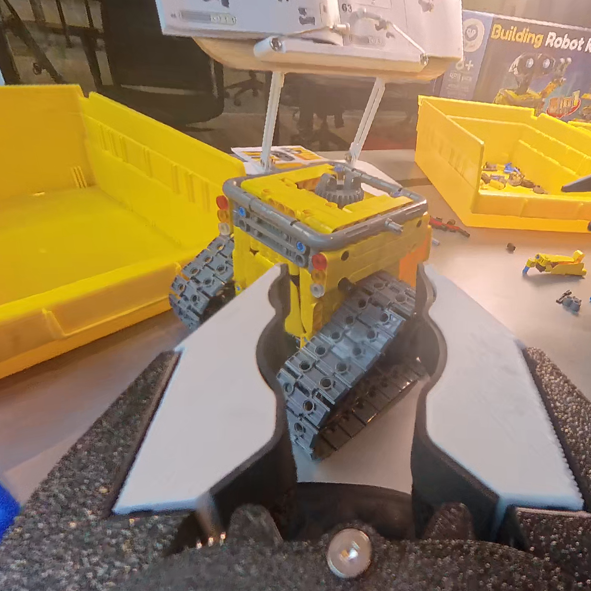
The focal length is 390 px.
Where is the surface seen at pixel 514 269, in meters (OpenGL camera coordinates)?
(0.240, 0.028, -0.384)

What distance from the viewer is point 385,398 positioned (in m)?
0.239

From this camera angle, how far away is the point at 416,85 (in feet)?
2.253

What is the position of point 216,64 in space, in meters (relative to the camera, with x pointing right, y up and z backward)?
(-0.356, 1.167, -2.119)

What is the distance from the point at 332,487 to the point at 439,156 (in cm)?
50.6

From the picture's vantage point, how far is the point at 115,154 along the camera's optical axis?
0.437 meters

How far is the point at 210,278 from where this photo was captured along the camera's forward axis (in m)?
0.267

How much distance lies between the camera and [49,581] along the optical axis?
58 millimetres

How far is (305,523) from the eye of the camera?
0.552 feet

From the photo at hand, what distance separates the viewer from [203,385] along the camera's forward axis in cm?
8.7

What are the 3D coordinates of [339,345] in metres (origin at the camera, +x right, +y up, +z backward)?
(0.027, -0.027, -0.207)

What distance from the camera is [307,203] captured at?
0.684 ft

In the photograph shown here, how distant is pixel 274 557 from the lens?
5.2 cm

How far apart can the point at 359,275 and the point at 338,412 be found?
8.3 centimetres
